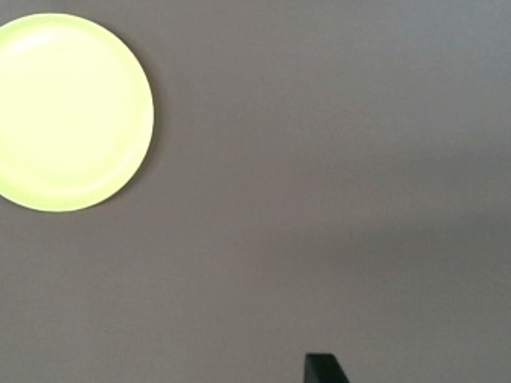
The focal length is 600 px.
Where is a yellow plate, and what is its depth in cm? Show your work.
Location: (53, 94)
Opposite edges: (54, 14), (54, 209)
Size in pixels = 209 - 14 = 195 px
Physical size ≈ 18.3 cm
Depth = focal length × physical size / size in pixels = 600 × 18.3 / 195 = 56.3 cm
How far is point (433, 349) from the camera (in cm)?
59.9
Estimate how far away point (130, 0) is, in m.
0.555
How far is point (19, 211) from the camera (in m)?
0.584
